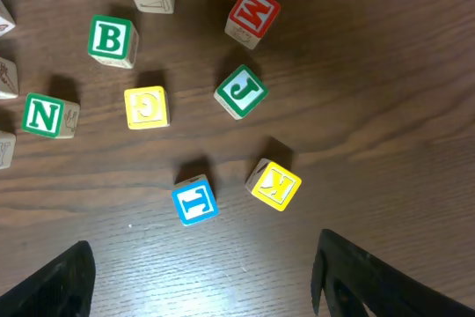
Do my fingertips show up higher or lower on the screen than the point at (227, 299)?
higher

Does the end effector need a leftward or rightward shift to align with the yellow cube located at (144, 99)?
left

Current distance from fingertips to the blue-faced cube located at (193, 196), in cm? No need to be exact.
approximately 13 cm

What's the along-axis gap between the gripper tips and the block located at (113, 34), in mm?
approximately 159 mm

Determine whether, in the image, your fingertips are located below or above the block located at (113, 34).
below

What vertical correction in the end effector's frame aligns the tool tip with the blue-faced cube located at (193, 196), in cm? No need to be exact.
down by 5 cm

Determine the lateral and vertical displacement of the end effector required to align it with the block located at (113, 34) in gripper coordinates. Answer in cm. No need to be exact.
left by 6 cm, up by 7 cm

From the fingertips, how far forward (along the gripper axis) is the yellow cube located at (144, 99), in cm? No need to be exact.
approximately 14 cm

